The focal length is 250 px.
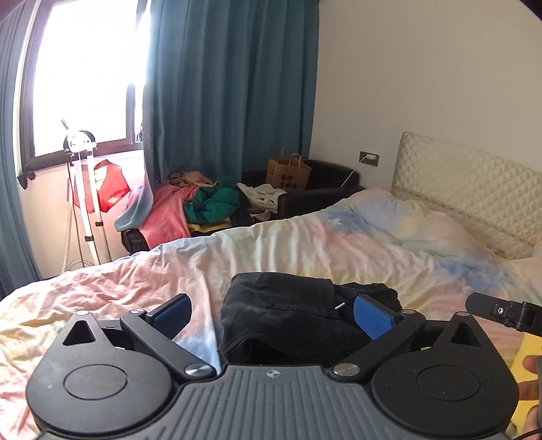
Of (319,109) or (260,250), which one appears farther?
(319,109)

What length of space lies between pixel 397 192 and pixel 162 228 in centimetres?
136.3

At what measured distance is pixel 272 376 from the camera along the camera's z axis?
0.06 meters

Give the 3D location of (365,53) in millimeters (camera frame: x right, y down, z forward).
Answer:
(657, -1308, 1380)

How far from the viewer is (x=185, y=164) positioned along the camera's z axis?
1.61 m

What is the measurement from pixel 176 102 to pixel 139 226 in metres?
0.82

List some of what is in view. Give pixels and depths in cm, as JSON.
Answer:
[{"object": "quilted headboard", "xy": [474, 182], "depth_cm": 94.6}, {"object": "pastel bed cover", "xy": [305, 243], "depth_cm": 86.3}, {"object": "white garment steamer", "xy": [83, 189], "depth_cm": 93.5}, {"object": "brown paper bag", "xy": [288, 171], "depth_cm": 180.8}, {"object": "black couch", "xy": [322, 193], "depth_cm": 142.7}]

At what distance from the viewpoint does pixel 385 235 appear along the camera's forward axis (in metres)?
0.96

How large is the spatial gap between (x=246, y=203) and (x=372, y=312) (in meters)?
1.41

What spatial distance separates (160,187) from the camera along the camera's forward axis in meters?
1.40

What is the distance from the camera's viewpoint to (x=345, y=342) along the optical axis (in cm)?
40.1

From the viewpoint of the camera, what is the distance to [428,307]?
56.9cm

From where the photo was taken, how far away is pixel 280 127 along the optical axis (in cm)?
191.4

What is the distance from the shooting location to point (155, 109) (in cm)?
127.9

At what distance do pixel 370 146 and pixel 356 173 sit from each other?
0.787ft

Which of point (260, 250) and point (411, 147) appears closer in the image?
point (260, 250)

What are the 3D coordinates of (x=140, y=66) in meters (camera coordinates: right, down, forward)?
(-0.948, -1.209, 1.308)

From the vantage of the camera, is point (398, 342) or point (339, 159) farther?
point (339, 159)
